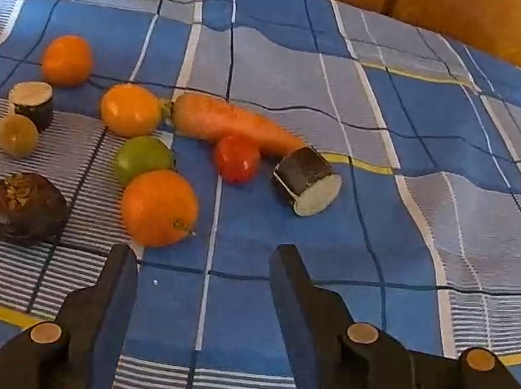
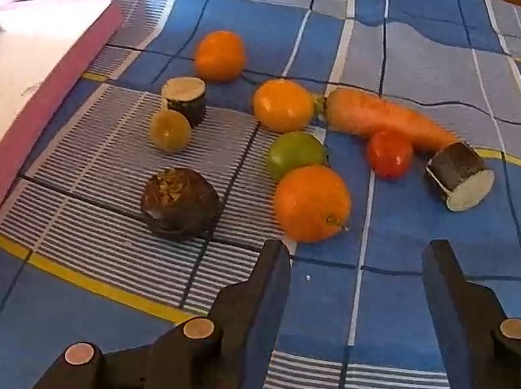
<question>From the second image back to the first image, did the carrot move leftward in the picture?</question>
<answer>yes</answer>
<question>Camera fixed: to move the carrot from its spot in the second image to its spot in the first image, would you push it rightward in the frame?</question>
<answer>no</answer>
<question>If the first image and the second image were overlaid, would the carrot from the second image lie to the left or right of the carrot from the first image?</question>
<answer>right</answer>
